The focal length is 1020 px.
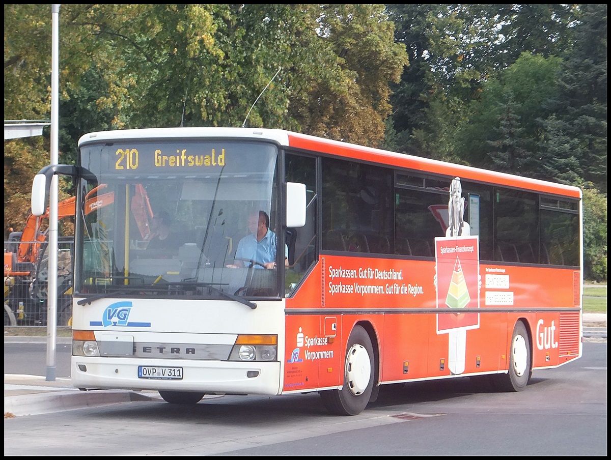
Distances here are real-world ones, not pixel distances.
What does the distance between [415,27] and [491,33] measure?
248 inches

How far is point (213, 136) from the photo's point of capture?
428 inches

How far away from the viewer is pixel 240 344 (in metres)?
10.5

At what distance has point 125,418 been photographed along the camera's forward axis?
11.5m

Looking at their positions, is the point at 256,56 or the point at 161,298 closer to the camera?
the point at 161,298

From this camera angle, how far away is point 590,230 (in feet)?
181

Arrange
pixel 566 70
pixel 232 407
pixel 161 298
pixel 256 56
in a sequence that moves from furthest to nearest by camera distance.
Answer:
pixel 566 70
pixel 256 56
pixel 232 407
pixel 161 298

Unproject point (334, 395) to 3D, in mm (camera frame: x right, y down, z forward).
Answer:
(327, 1883, 11586)

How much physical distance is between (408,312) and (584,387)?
449cm

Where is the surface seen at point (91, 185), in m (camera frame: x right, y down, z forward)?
(-2.36, -0.49, 11.25)

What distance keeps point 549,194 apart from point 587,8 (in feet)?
159

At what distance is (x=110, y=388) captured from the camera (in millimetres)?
10914

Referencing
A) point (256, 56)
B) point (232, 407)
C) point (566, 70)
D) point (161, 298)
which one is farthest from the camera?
point (566, 70)

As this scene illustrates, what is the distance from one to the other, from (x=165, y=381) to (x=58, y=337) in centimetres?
1614

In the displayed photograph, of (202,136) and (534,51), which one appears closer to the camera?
(202,136)

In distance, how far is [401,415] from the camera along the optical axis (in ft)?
39.6

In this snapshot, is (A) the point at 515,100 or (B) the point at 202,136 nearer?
(B) the point at 202,136

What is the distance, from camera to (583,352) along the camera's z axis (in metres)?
23.2

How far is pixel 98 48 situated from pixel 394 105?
4166cm

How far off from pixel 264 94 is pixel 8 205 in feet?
63.6

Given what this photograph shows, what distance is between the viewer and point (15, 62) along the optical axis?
26.6 meters

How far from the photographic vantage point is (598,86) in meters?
62.8

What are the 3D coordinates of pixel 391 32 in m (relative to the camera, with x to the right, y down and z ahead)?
(3.98, -9.18, 47.34)
